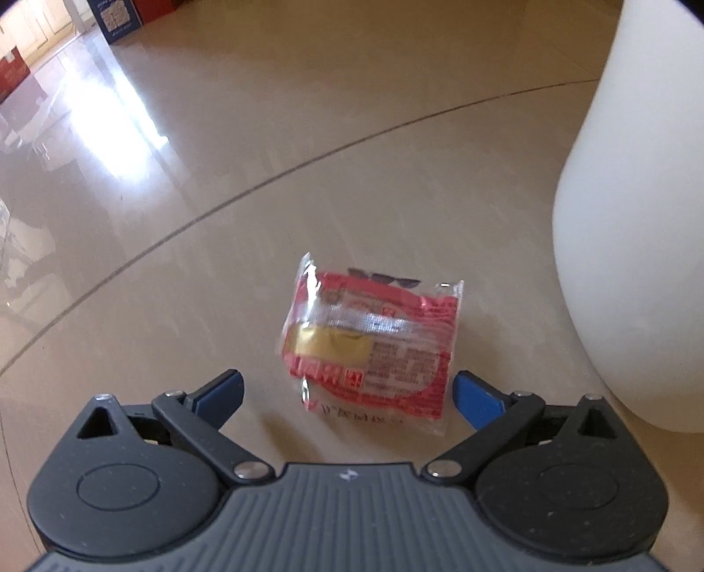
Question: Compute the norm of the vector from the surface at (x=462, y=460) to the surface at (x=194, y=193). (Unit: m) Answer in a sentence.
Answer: The distance of the surface at (x=462, y=460) from the surface at (x=194, y=193) is about 0.236 meters.

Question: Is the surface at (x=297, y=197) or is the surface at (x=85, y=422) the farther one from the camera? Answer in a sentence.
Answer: Between the surface at (x=85, y=422) and the surface at (x=297, y=197), the one that lies farther from the camera is the surface at (x=297, y=197).

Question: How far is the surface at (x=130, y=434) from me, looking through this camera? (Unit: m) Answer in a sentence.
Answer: Looking through the camera, the surface at (x=130, y=434) is about 0.063 meters away.

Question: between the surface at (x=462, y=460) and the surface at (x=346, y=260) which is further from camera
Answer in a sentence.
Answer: Between the surface at (x=462, y=460) and the surface at (x=346, y=260), the greater distance from the camera belongs to the surface at (x=346, y=260).

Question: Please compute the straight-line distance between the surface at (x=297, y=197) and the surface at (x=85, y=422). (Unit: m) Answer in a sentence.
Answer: The direct distance between the surface at (x=297, y=197) and the surface at (x=85, y=422) works out to 0.178 meters.

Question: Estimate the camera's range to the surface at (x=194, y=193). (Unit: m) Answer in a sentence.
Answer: Looking through the camera, the surface at (x=194, y=193) is about 0.215 meters away.

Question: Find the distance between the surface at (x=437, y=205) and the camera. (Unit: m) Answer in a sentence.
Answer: From the lens, the surface at (x=437, y=205) is about 0.202 meters away.

